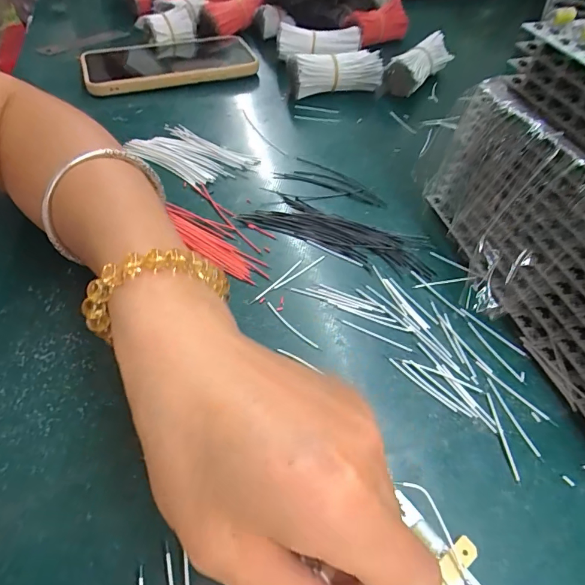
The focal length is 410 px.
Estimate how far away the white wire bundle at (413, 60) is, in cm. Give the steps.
Edges: (383, 91), (444, 41)
True size ~ 8.2 cm
Apparent size = sqrt((444 - 383)**2 + (91 - 41)**2) = 79 px
Depth = focal length * true size / apparent size = 410 * 8.2 / 79 = 42.6 cm
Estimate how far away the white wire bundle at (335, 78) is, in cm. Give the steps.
Edges: (288, 78), (383, 66)
True size ~ 9.4 cm
Apparent size = sqrt((383 - 288)**2 + (78 - 66)**2) = 96 px
Depth = focal length * true size / apparent size = 410 * 9.4 / 96 = 40.1 cm
